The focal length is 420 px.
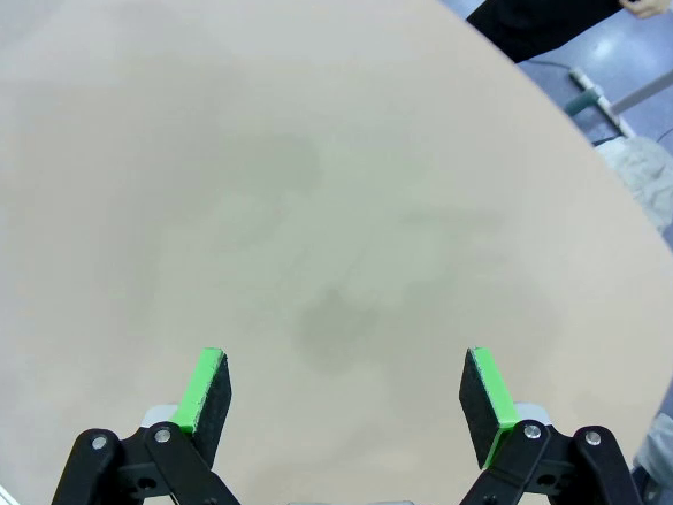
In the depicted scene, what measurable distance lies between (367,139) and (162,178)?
6.23 inches

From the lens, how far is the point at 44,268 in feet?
0.849

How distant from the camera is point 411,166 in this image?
1.056 ft

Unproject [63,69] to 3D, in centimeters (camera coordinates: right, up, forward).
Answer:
(-23.1, 15.6, 27.7)

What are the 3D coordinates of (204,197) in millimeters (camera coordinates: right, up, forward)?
(-95, 40, 288)

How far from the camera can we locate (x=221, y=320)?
11.05 inches

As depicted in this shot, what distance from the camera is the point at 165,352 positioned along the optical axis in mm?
270

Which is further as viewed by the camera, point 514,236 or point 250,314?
point 514,236

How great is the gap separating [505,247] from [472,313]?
6.3 centimetres

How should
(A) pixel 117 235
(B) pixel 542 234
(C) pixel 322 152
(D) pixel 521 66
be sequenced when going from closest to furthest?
1. (A) pixel 117 235
2. (C) pixel 322 152
3. (B) pixel 542 234
4. (D) pixel 521 66

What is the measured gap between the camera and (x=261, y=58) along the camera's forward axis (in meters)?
0.310

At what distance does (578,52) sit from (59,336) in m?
2.108

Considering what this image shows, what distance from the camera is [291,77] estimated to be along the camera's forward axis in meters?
0.313

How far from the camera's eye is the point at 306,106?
1.022 ft

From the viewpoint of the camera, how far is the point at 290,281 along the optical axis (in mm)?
293

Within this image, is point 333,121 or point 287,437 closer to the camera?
point 287,437

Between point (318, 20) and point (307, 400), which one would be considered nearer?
point (307, 400)

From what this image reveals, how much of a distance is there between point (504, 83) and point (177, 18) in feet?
0.995

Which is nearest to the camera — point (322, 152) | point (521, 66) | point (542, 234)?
point (322, 152)

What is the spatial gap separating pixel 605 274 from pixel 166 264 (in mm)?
391

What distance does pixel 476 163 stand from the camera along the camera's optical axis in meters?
0.335

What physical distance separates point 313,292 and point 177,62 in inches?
8.39

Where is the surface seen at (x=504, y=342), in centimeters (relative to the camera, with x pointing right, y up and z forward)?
(13.8, -7.3, 31.9)
